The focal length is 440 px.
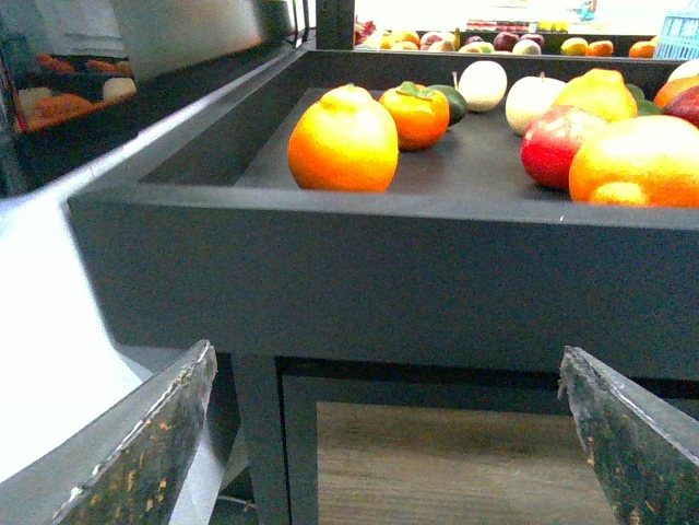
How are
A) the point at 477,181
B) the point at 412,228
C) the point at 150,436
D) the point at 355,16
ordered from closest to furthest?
the point at 150,436, the point at 412,228, the point at 477,181, the point at 355,16

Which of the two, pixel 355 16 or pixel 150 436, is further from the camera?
pixel 355 16

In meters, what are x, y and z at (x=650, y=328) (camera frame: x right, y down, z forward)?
(0.140, 0.029, 0.201)

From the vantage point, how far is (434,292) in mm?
202

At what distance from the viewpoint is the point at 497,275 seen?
196 millimetres

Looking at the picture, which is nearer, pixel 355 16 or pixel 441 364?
pixel 441 364

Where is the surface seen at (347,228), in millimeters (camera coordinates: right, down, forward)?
(0, -17, 191)

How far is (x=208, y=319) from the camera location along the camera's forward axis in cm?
21.5

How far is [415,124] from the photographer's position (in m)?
0.482

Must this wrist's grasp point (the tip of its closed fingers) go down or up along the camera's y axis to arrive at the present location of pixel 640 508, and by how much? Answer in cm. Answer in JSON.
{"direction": "down", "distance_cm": 2.1}

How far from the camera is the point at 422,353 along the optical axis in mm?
216

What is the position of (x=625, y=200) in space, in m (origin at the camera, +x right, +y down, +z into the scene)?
(0.164, -0.039, 0.256)

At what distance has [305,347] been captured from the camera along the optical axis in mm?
219

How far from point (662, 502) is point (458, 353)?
142 millimetres

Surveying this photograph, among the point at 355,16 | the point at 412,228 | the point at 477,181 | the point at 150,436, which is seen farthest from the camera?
the point at 355,16

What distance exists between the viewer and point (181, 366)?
8.6cm

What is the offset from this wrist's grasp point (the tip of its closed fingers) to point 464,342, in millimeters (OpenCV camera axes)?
(47, 16, 110)

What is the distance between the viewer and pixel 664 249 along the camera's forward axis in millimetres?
185

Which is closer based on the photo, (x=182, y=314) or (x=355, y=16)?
(x=182, y=314)

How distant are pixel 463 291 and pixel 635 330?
3.27 inches

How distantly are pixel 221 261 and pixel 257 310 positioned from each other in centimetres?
2.9

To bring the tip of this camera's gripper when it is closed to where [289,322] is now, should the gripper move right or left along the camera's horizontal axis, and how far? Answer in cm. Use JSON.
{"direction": "left", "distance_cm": 3.8}

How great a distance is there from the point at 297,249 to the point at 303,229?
0.010 meters

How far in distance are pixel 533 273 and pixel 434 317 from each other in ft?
0.160

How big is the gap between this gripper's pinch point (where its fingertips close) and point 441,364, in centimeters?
12.6

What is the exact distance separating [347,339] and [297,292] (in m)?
0.035

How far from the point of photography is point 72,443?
0.066 m
